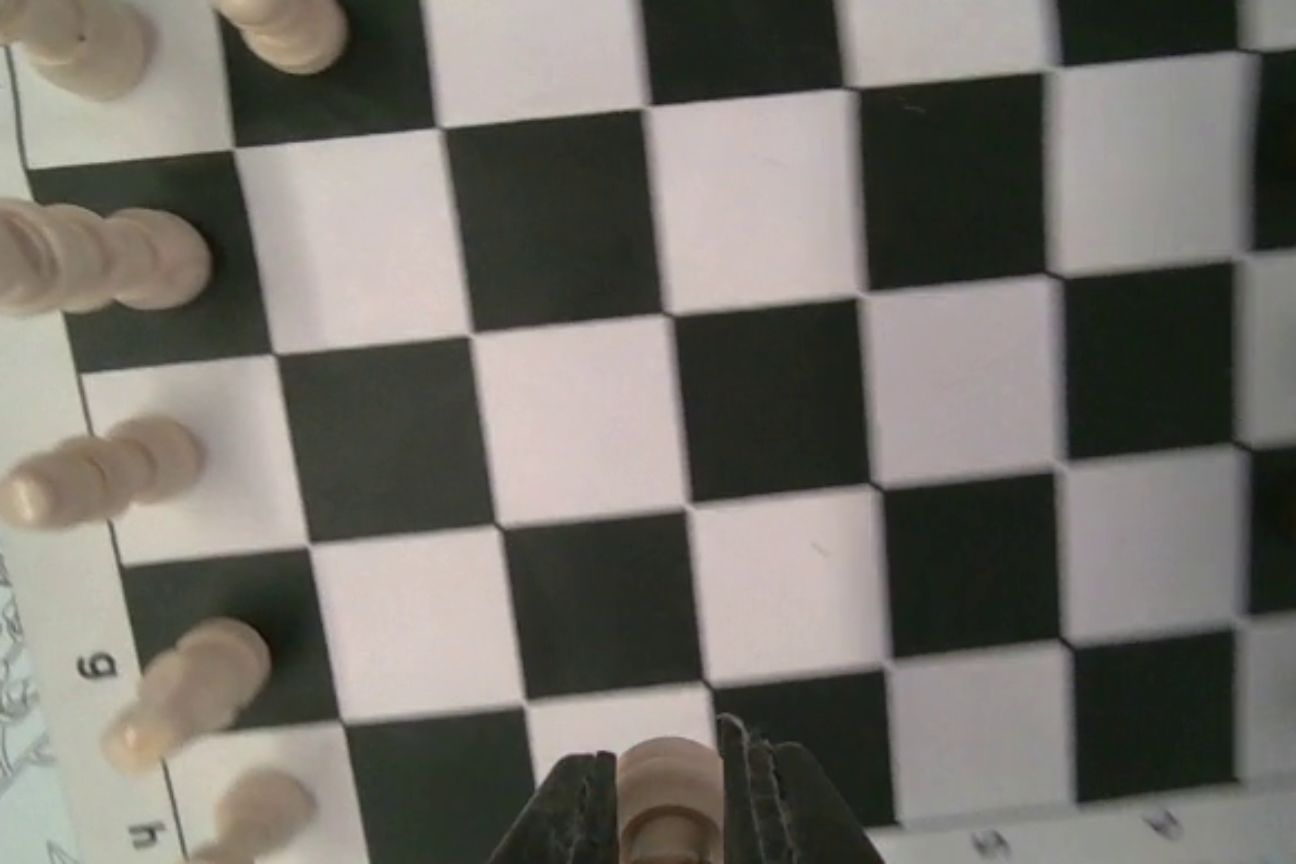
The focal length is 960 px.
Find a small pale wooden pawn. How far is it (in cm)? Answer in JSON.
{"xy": [76, 484], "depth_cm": 14.8}
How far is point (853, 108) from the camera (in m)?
0.17
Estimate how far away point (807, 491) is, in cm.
18.7
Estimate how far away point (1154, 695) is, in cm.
19.8
